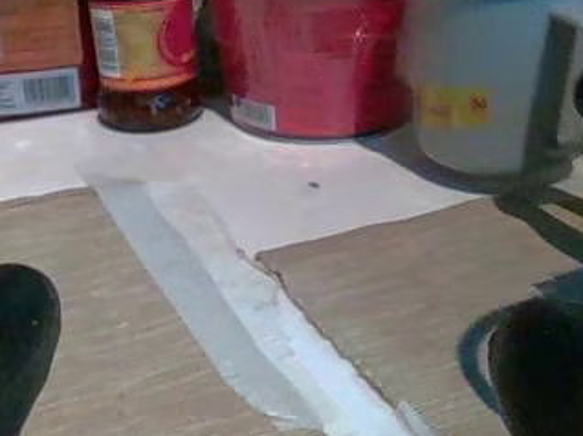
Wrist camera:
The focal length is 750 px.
Operator: What depth would a depth sensor at the camera report for the point at 373,400? No need to be exact.
Robot: Around 21 centimeters
Operator: Does the point at 319,79 or the point at 41,356 sit farther from the camera?
Robot: The point at 319,79
Operator: quick q: the point at 98,299 farther from cam than the point at 116,233? Answer yes or no.
Robot: No
Operator: Report the depth value at the point at 437,246. No need to be exact.
Robot: Around 29 centimeters
Operator: How far would I have to move to get from the point at 437,246 to the point at 116,233 in a straight line? No need to be exact.
Robot: Around 13 centimeters
Operator: How far away does the point at 574,396 sit from the point where this was shot? No need to be exact.
Robot: Around 9 centimeters
